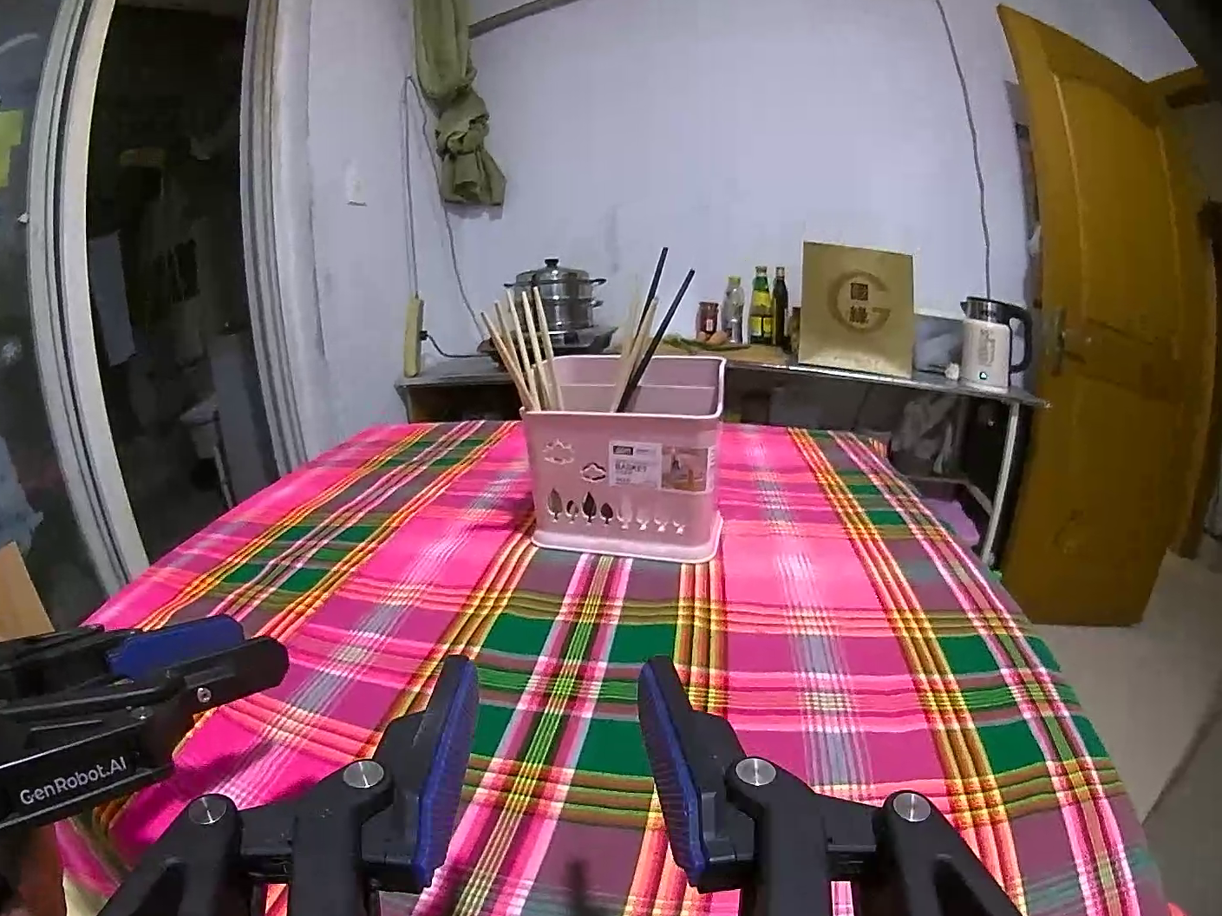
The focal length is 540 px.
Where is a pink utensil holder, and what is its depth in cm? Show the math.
Location: (627, 482)
Endpoints: (528, 456), (716, 459)
Apparent size = √((716 - 528)² + (459 - 456)²) = 188 px
Real size ≈ 13.9 cm
Depth = focal length · real size / apparent size = 540 · 13.9 / 188 = 39.9 cm
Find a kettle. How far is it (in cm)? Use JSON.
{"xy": [989, 322], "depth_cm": 89.9}
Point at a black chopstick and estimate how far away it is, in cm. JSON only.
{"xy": [637, 372], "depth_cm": 38.1}
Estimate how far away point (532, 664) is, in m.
0.296
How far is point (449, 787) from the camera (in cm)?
8.4
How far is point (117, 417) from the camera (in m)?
2.256
